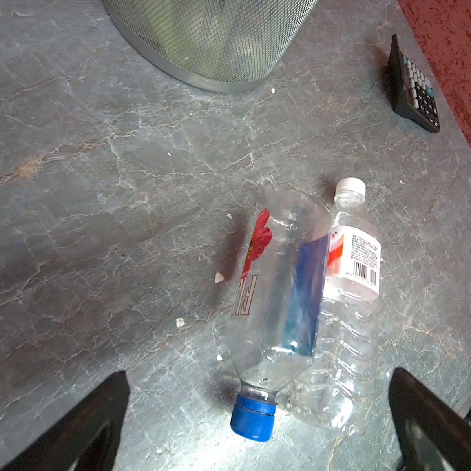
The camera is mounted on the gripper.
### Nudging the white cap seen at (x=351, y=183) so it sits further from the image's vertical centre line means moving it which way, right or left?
right

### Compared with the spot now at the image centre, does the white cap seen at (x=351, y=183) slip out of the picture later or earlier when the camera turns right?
later

